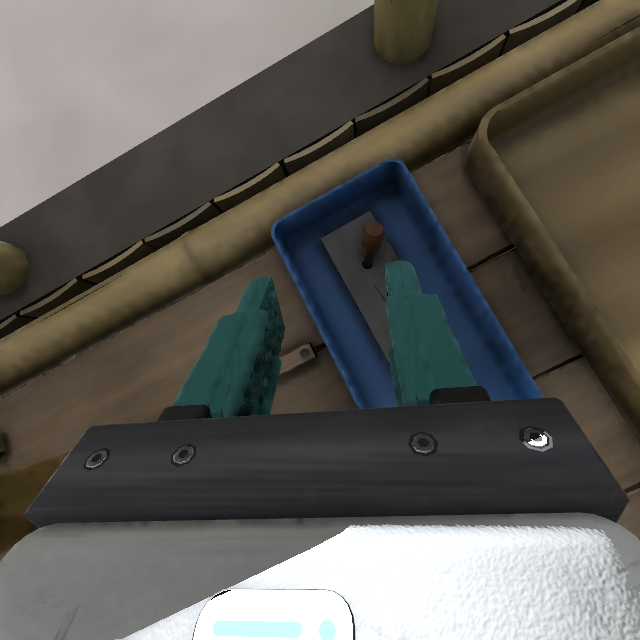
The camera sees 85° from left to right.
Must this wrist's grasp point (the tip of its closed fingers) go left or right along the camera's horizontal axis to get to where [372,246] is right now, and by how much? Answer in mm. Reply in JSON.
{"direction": "right", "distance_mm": 30}

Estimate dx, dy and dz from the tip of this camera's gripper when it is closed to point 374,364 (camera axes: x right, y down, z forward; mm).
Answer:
(35, 43, 107)

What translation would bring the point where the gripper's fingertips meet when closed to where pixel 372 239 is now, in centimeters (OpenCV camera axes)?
(2.9, -4.3, 7.4)

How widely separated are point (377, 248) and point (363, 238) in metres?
0.012

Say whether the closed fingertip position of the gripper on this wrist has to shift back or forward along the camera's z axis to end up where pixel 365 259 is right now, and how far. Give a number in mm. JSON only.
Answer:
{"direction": "forward", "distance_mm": 98}

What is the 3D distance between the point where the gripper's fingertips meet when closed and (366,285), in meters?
0.109

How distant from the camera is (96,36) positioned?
125.5cm

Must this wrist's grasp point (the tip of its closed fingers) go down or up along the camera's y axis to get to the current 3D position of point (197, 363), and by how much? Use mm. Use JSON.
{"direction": "down", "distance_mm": 23}

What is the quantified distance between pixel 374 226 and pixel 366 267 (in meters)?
0.036

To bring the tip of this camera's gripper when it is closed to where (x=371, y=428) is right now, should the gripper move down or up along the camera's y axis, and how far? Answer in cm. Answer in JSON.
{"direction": "down", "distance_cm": 2.9}

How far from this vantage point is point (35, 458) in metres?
0.295

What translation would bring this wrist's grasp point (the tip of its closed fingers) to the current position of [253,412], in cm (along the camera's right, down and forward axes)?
(-2.6, 3.9, -4.5)

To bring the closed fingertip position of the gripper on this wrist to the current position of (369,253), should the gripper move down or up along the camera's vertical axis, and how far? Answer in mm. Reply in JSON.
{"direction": "up", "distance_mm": 37}

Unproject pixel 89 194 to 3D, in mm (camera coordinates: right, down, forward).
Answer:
(-203, -111, 307)

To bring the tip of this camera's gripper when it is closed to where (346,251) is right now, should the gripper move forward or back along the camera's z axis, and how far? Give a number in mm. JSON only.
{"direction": "forward", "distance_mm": 108}

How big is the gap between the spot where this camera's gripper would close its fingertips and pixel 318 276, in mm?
122

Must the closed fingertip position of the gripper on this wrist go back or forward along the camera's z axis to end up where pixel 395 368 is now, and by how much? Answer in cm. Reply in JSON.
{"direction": "back", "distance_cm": 3.1}

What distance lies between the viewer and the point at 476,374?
0.249 metres

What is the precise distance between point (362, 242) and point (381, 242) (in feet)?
0.042

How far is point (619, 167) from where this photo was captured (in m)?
0.248
